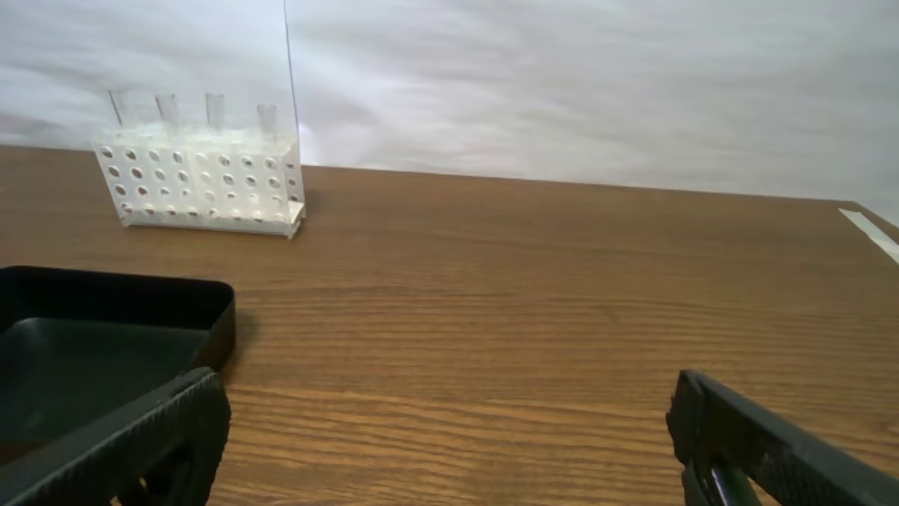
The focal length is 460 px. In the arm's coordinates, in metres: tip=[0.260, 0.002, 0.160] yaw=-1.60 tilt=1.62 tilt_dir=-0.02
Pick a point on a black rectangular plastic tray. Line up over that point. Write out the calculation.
Black rectangular plastic tray: at (104, 332)
Where the gripper would land: below the picture
Error right in the picture ≈ -0.257 m
Error up in the picture ≈ 0.169 m
Picture right, in the arm's axes = (cos(yaw), sin(yaw)) = (cos(-1.60), sin(-1.60)) = (-0.029, -1.000)
Picture up, in the arm's axes = (-sin(yaw), cos(yaw)) = (1.000, -0.029)
Move = error right * picture right + error up * picture up = -0.257 * (-0.029, -1.000) + 0.169 * (1.000, -0.029) = (0.176, 0.252) m
Target = tip + move = (0.260, 0.002) + (0.176, 0.252) = (0.436, 0.254) m
Distance to move = sqrt(0.176^2 + 0.252^2) = 0.307 m
Lined up before moving (within 0.02 m)? 0.307 >= 0.02, so no
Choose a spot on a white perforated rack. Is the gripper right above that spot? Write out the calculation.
White perforated rack: at (194, 177)
Where the gripper would land: below the picture
Error right in the picture ≈ -0.263 m
Error up in the picture ≈ 0.324 m
Picture right, in the arm's axes = (cos(yaw), sin(yaw)) = (cos(-1.60), sin(-1.60)) = (-0.029, -1.000)
Picture up, in the arm's axes = (-sin(yaw), cos(yaw)) = (1.000, -0.029)
Move = error right * picture right + error up * picture up = -0.263 * (-0.029, -1.000) + 0.324 * (1.000, -0.029) = (0.332, 0.254) m
Target = tip + move = (0.260, 0.002) + (0.332, 0.254) = (0.592, 0.256) m
Distance to move = sqrt(0.332^2 + 0.254^2) = 0.418 m
Lined up (within 0.02 m)? 0.418 >= 0.02, so no
